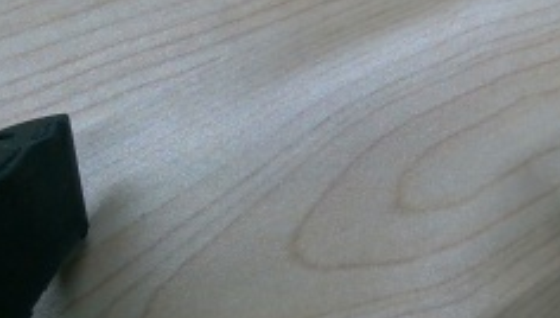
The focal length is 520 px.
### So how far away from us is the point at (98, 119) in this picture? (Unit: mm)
About 111 millimeters

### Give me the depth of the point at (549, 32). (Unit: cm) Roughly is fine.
About 12 centimeters

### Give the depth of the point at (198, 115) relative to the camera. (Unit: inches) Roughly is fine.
About 4 inches

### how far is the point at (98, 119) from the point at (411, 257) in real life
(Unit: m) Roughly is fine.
About 0.07 meters

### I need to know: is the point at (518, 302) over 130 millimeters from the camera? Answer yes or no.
No

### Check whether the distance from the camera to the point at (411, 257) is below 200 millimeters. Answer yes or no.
Yes

